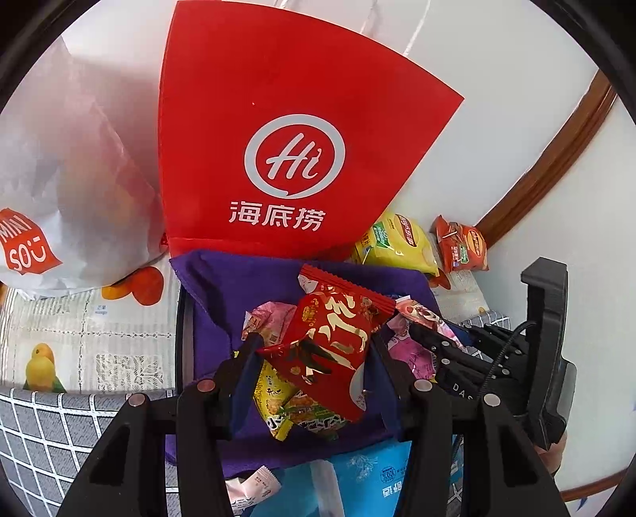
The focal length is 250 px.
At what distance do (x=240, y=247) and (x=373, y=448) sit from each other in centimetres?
24.2

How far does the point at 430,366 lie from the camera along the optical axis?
23.0 cm

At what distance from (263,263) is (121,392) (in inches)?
8.19

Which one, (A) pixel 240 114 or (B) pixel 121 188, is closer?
(A) pixel 240 114

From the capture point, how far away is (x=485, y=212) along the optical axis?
1.680 ft

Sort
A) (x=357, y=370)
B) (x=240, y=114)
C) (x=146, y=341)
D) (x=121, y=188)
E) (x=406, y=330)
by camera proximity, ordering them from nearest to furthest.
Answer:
(x=357, y=370), (x=240, y=114), (x=121, y=188), (x=146, y=341), (x=406, y=330)

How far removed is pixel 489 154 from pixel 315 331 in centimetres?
48.8

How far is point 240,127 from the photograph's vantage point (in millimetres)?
148

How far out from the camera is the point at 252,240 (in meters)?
0.254

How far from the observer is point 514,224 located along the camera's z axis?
470 millimetres

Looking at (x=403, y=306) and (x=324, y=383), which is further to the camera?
(x=403, y=306)

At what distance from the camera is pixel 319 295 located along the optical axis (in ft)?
0.398

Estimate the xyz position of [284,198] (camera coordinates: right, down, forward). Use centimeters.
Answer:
(-2.7, -7.2, 21.8)

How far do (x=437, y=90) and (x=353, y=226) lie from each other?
171mm

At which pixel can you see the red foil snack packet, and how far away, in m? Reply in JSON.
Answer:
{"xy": [338, 342], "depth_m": 0.102}

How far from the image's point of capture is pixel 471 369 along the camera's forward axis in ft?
0.480

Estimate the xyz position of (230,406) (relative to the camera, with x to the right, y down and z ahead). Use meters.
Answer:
(-0.027, 0.042, 0.068)

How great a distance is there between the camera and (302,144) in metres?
0.174
